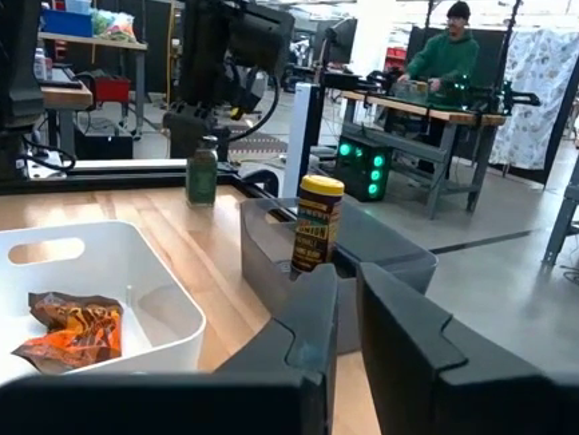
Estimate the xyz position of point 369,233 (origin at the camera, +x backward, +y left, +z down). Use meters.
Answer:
(-0.512, -0.095, 0.019)

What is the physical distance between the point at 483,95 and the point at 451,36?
52.7 centimetres

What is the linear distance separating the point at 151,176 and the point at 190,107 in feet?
0.962

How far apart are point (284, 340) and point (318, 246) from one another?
46.1cm

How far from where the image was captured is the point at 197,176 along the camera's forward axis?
690mm

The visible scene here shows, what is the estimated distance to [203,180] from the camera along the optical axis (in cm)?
69.4

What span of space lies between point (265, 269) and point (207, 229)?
0.659 feet

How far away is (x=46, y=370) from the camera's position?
289mm

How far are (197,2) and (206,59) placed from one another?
0.213ft

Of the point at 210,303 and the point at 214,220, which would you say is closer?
the point at 210,303

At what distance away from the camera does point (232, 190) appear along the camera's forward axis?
0.792 meters

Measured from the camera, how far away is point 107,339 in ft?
1.107

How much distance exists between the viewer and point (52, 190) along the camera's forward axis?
0.705m

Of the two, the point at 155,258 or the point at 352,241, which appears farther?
the point at 352,241

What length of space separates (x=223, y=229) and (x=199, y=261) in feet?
0.351

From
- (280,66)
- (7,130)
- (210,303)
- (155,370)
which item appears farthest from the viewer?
(7,130)

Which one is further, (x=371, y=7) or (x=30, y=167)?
(x=371, y=7)

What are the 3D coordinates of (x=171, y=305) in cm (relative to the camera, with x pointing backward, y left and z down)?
(-33.1, 8.9, 6.7)

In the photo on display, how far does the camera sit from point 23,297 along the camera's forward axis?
1.212 ft

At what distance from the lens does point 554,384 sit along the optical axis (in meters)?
0.036

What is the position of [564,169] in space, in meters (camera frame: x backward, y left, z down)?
(-4.771, -3.099, -0.541)

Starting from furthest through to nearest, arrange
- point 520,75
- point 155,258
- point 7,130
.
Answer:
1. point 520,75
2. point 7,130
3. point 155,258

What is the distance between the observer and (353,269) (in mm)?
527
